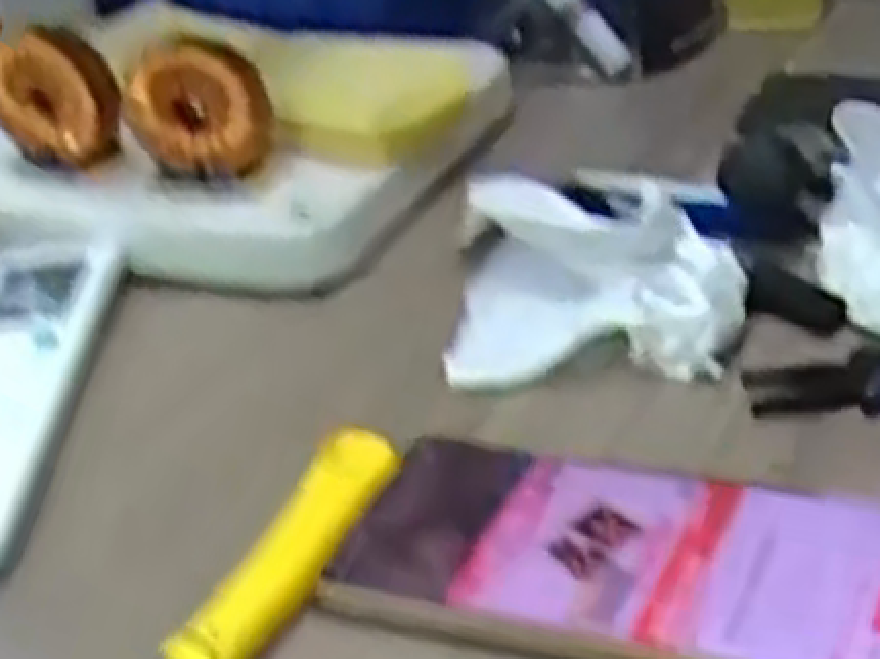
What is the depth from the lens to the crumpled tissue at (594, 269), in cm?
54.4
